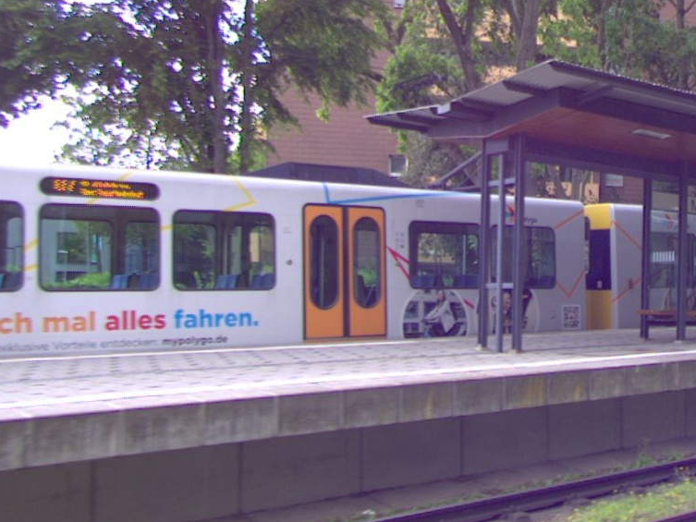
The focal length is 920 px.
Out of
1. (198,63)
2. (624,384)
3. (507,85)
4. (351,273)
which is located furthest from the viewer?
(198,63)

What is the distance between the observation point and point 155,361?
1134 cm

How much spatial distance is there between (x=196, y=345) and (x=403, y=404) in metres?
6.04

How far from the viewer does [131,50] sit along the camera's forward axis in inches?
822

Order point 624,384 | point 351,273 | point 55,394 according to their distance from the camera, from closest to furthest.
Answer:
point 55,394
point 624,384
point 351,273

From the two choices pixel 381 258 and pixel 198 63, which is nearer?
pixel 381 258

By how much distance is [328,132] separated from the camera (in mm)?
46430

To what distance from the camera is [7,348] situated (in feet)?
42.0

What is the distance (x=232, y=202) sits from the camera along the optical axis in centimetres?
1422

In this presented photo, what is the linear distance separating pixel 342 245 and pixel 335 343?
1745 mm

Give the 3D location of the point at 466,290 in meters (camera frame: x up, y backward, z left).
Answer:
(-0.50, -15.95, -2.06)

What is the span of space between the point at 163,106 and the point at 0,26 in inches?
145

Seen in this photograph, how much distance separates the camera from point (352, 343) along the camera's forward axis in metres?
13.9

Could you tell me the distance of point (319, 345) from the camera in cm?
1360

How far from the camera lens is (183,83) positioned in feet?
68.7

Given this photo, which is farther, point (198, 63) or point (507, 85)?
point (198, 63)

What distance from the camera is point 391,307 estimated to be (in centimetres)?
1530

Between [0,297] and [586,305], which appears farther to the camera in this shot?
[586,305]

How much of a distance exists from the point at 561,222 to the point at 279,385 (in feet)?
32.9

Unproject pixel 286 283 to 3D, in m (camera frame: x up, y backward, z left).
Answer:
(-0.32, -14.52, 0.89)

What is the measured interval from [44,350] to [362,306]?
5.70m

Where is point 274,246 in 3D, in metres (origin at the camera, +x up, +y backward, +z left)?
(0.21, -14.38, 1.04)

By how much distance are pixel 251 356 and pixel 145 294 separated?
239 centimetres
